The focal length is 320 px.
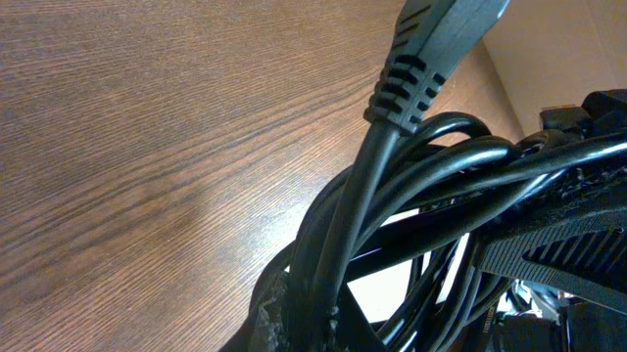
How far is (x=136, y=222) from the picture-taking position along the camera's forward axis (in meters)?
0.19

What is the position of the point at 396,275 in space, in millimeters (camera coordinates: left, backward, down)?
(-87, -336, 104)

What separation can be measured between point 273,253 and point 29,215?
0.15 m

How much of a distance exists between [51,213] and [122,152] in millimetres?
50

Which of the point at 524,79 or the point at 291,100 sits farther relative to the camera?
the point at 524,79

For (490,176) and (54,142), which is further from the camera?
(54,142)

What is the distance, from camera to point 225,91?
256mm

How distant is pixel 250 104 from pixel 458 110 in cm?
41.2

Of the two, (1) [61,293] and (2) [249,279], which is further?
(2) [249,279]

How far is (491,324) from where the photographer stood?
0.39 meters

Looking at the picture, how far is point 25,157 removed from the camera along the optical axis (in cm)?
16.7

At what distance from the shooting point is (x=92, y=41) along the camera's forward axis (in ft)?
0.66

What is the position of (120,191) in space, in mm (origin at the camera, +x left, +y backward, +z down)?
(118, -192, 9)

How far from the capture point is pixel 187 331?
197mm

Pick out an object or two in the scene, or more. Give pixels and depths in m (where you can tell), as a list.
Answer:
- ribbed plug [431, 40]: 0.058 m
- cables [411, 209]

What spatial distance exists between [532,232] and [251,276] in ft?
0.61

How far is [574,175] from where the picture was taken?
91mm

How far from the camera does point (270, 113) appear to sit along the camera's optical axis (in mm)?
280
